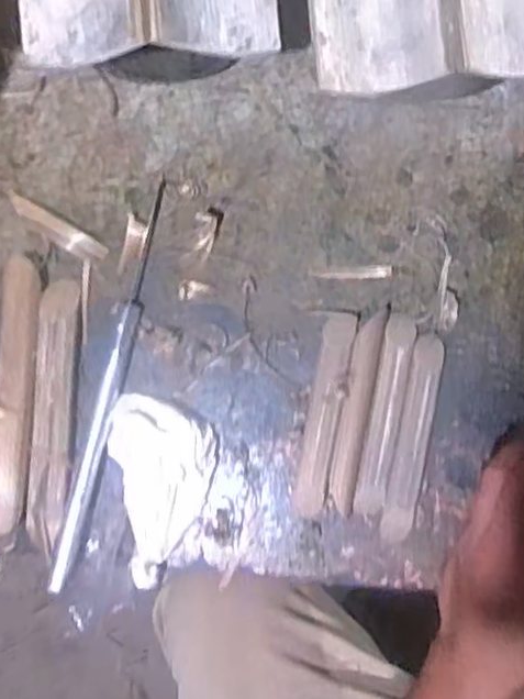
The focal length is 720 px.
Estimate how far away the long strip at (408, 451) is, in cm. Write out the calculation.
Endpoints: (432, 335), (393, 543)
Real span ≈ 12.5 cm
Apparent span = √((432 - 393)² + (543 - 335)²) = 212 px
Depth = focal length · real span / apparent span = 720 · 12.5 / 212 = 42.5 cm
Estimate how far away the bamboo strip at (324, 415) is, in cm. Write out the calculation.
Endpoints: (344, 312), (306, 518)
Real span ≈ 12.3 cm
Apparent span = √((344 - 306)² + (518 - 312)²) = 209 px
Depth = focal length · real span / apparent span = 720 · 12.3 / 209 = 42.4 cm
